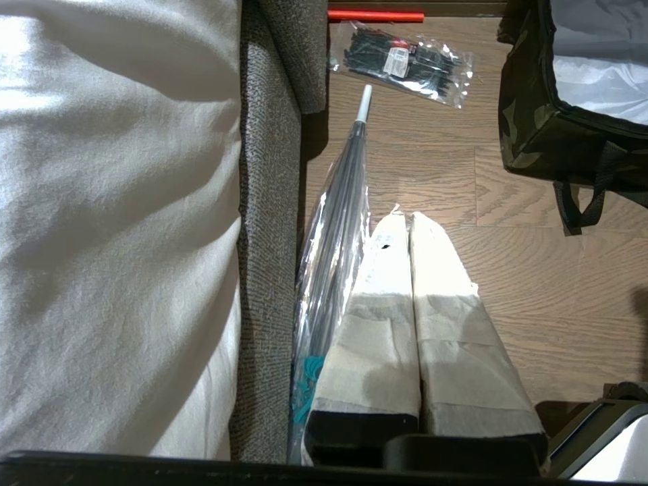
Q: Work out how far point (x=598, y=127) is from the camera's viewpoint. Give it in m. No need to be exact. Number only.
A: 0.50
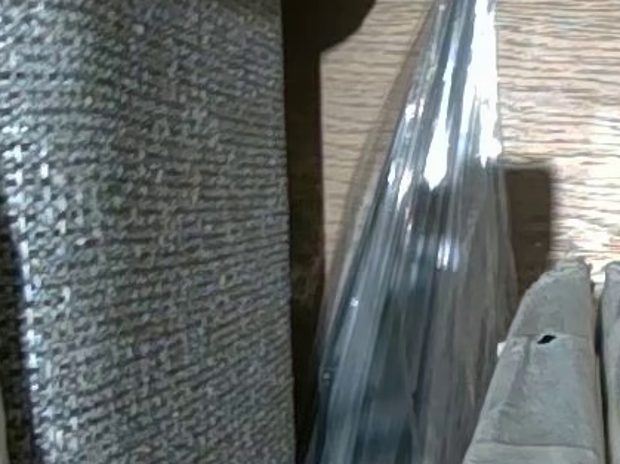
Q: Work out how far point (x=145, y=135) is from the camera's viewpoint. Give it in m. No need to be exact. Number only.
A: 0.29
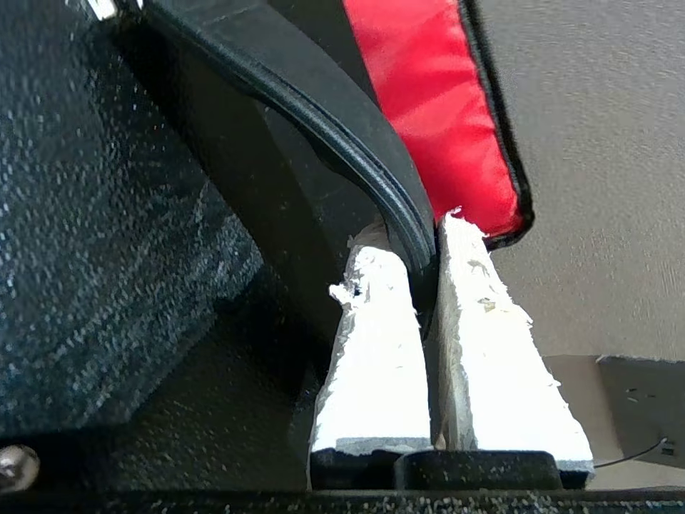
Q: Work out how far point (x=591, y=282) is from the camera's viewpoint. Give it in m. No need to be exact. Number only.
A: 0.36
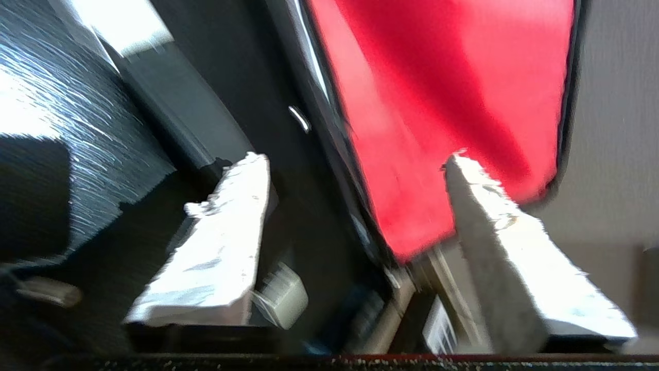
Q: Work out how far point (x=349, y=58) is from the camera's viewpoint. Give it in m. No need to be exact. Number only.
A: 0.24
